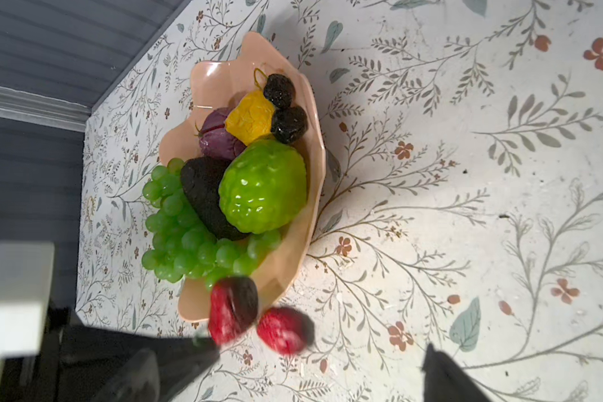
Compare the fruit bowl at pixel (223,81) and the purple fruit at pixel (219,144): which is nearer the fingertips? -> That's the purple fruit.
how far is the yellow fruit at pixel (249,118) in front of gripper along the direction its pointing -> 0.25 m ahead.
How far is the lime-green fruit at pixel (264,182) beyond where the jaws currently end, along the gripper axis? -> Approx. 0.19 m.
Please say if the lime-green fruit at pixel (264,182) is on the left or right of the tool. -> I'm going with left.
Does the yellow fruit at pixel (249,118) appear on the right-hand side relative to the gripper? (Y/N) -> N
